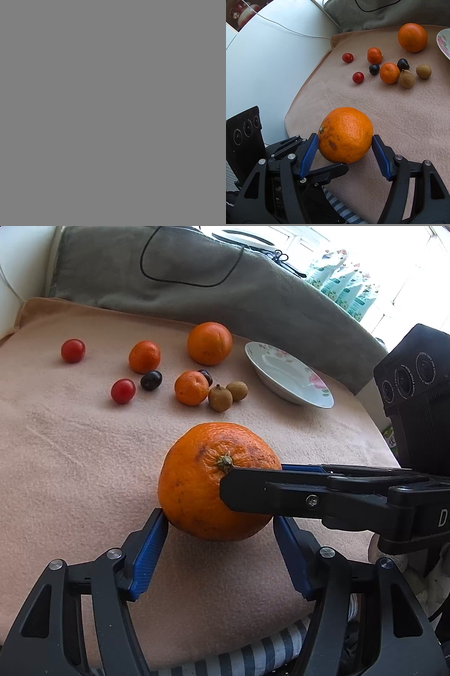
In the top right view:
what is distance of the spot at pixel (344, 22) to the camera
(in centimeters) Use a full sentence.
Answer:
Relative to the camera, the spot at pixel (344, 22) sits at a depth of 32.5 centimeters.
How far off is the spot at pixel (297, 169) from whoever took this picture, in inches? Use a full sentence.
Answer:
In camera coordinates, the spot at pixel (297, 169) has a depth of 2.6 inches.
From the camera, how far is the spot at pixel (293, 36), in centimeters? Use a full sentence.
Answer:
The camera sees the spot at pixel (293, 36) at a depth of 30.3 centimeters.
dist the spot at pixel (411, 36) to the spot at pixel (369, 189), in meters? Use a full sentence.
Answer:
Going straight from the spot at pixel (411, 36) to the spot at pixel (369, 189) covers 0.261 meters.
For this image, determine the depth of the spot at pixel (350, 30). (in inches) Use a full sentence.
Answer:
Relative to the camera, the spot at pixel (350, 30) sits at a depth of 13.5 inches.
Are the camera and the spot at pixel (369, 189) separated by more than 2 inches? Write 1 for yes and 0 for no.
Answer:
1
